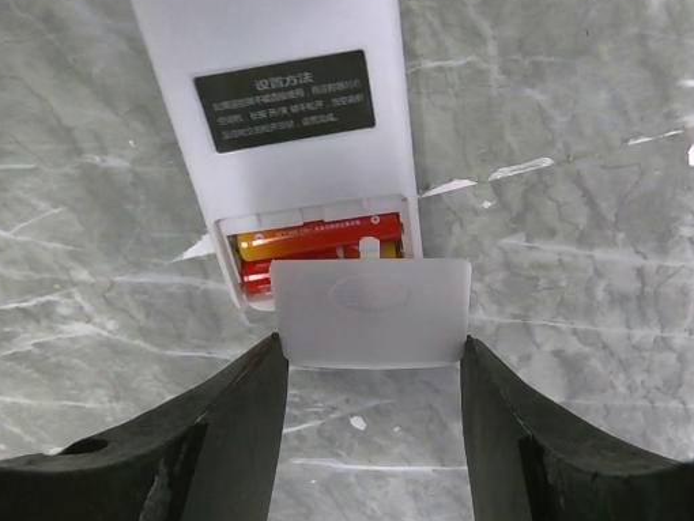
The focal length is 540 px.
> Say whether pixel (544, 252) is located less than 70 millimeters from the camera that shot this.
no
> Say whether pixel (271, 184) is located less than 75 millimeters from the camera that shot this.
no
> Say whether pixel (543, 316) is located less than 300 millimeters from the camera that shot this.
yes
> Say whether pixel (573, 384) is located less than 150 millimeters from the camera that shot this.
no
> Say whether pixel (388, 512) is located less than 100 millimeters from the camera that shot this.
no
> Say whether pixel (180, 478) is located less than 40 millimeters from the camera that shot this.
no
